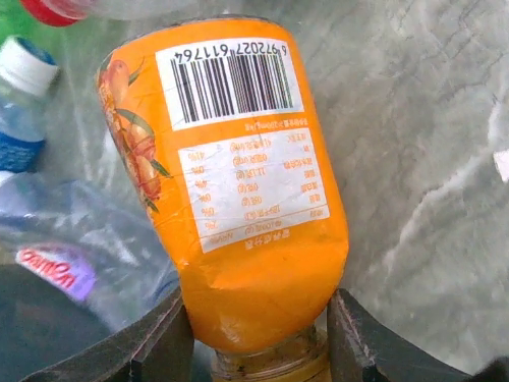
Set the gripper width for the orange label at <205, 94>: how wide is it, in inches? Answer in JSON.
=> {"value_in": 2.0}
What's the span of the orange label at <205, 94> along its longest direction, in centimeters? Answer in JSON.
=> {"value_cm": 8.6}
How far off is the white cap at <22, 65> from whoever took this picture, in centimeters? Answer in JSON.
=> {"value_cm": 25.5}
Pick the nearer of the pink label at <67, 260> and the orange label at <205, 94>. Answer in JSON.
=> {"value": "orange label"}
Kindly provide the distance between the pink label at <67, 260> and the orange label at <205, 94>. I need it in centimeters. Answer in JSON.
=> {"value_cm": 14.6}
